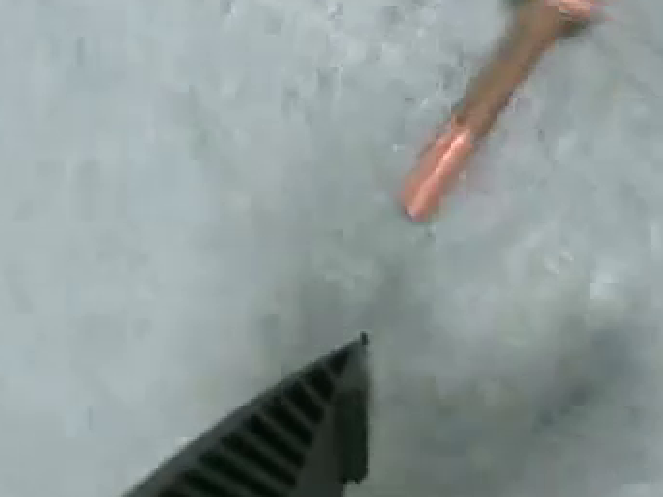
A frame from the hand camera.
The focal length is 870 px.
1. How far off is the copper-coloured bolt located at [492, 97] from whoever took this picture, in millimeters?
203
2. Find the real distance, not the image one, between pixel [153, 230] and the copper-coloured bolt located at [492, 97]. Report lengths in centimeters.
13.7
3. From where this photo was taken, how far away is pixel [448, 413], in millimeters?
229
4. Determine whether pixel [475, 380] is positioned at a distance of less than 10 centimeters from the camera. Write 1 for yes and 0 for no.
0
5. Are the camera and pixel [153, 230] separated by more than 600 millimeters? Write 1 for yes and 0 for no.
0
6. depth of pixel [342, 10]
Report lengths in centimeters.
23.1
